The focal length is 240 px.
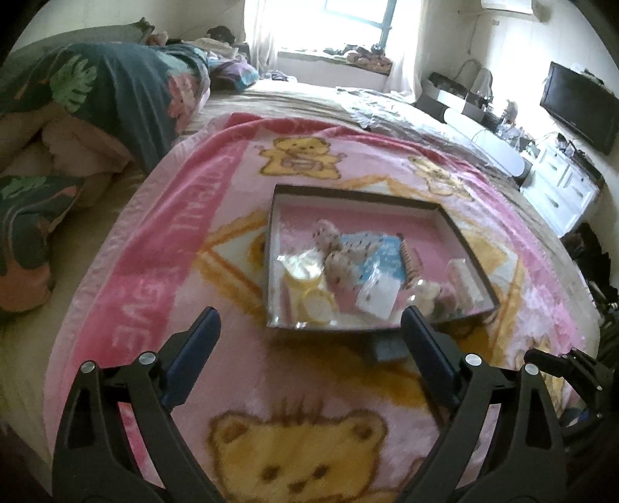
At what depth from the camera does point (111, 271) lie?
23.2 centimetres

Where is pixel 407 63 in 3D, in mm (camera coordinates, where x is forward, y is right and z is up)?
(1927, 1117, 2074)

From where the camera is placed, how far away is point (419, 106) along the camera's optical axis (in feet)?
7.35

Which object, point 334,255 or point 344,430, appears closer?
point 344,430

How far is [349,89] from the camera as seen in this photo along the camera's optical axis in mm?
1376

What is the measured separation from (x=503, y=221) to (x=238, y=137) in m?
0.72

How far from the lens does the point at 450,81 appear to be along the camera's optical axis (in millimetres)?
2014

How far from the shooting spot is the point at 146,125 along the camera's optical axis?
0.30 meters

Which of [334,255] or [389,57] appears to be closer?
[334,255]

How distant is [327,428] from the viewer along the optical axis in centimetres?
16.1

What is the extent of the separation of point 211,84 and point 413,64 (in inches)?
88.91

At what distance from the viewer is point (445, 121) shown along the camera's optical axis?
75.27 inches

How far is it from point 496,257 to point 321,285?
1.273ft

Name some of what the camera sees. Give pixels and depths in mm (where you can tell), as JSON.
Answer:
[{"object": "beaded bracelet", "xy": [410, 263]}, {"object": "white cabinet", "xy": [561, 190]}, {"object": "dark shallow box", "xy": [360, 195], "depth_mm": 373}, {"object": "quilt", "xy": [101, 97]}, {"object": "blue card", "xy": [381, 250]}]

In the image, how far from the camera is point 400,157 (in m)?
0.60

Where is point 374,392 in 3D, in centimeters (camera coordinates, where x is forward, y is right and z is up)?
(18.9, 6.2, -13.7)

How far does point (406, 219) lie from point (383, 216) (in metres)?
0.05

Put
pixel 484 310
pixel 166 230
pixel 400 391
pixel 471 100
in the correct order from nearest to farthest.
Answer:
pixel 400 391 → pixel 484 310 → pixel 166 230 → pixel 471 100
